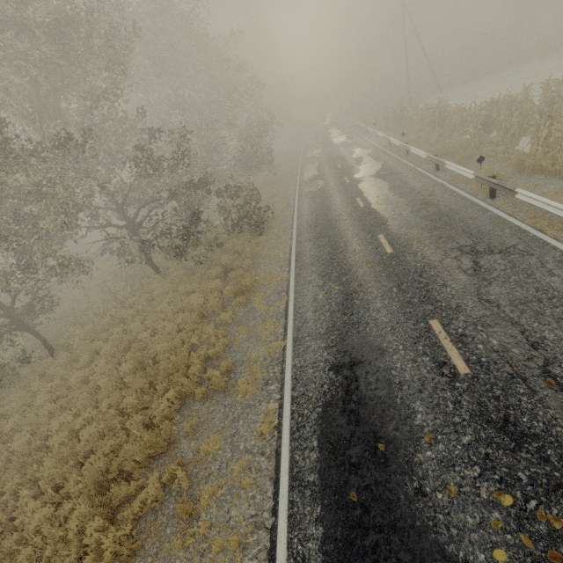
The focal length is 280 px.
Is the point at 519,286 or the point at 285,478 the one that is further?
the point at 519,286

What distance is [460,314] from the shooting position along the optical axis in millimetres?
6375

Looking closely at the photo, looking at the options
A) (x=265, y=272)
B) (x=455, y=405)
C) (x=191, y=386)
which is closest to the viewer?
(x=455, y=405)

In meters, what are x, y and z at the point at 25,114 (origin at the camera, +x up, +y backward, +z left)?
(6.97, -11.77, 10.68)

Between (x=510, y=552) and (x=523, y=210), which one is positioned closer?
(x=510, y=552)

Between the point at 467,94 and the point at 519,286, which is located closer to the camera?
the point at 519,286

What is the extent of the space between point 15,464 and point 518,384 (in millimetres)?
12331

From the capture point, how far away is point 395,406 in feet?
17.2

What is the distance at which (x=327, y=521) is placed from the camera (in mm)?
4289

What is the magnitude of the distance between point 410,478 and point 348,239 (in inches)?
342

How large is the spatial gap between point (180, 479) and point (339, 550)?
10.7 ft

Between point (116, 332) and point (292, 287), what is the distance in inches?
345

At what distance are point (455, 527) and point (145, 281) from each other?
17.4m

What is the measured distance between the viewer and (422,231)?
388 inches

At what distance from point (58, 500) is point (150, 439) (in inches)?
119

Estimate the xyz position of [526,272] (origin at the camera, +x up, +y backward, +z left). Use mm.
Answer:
(220, -6711, -5841)

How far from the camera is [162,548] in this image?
5059mm

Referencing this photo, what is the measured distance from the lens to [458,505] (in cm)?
383

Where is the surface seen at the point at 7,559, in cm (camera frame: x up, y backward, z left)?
(-575, -581, 565)

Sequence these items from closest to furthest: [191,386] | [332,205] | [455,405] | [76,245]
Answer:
[455,405] → [191,386] → [332,205] → [76,245]

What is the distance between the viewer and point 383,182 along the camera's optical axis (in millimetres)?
15609
